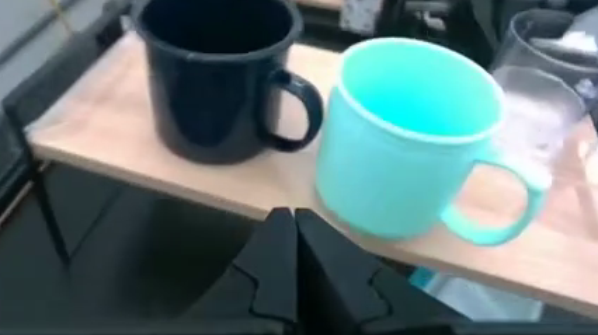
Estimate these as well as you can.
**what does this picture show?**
A slightly blurry wrist-camera view of a dark gripper in front of a light wood board holding a navy mug, a turquoise mug and some clear cups or glasses.

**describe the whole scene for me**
Two mugs, one dark navy and one light turquoise, sit side by side on a light wood surface with their handles pointing right. Clear cups or glasses are at the right edge, and a dark frame and some blurry items are around the board. The dark gripper's tips are at the bottom, in front of the board's edge.

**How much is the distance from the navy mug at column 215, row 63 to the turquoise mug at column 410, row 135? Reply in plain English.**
Just about 10.6 centimeters.

